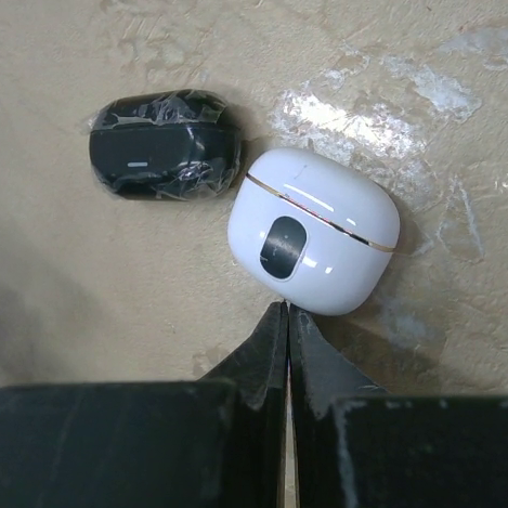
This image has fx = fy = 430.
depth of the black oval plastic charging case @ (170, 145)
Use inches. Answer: 5.6 inches, roughly.
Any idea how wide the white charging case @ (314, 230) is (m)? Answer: Probably around 0.051 meters.
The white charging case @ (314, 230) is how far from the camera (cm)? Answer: Estimated at 12.1 centimeters.
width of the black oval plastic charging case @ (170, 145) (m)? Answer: roughly 0.036 meters
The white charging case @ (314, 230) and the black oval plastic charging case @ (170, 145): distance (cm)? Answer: That's roughly 6.0 centimeters.
